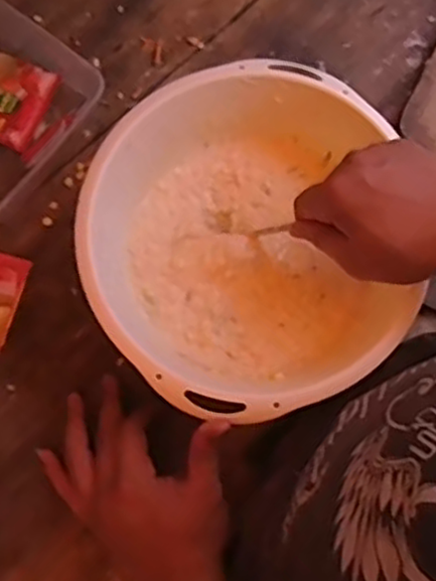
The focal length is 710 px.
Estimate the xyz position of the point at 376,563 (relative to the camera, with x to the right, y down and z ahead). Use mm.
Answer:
(68, 116, 309)

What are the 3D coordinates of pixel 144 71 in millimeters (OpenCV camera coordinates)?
(-64, -193, 614)

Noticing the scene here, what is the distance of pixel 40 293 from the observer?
58.5cm

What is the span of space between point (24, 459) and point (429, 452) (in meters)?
0.340

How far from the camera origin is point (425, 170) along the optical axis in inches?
17.27

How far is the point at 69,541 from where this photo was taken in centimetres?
54.8

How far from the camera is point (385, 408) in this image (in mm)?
394

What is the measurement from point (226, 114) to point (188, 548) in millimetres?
317

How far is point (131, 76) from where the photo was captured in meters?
0.612

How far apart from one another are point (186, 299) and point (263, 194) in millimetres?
110

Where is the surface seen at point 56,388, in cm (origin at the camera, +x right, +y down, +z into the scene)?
(-12.6, 7.5, 57.1)

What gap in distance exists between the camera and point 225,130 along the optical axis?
56.5 cm

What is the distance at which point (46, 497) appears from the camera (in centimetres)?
55.2

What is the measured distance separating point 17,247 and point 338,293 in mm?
264

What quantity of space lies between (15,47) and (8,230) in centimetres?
16.1

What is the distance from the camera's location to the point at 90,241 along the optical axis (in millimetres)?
489

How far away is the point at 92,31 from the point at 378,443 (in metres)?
0.444

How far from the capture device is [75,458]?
53.8 cm
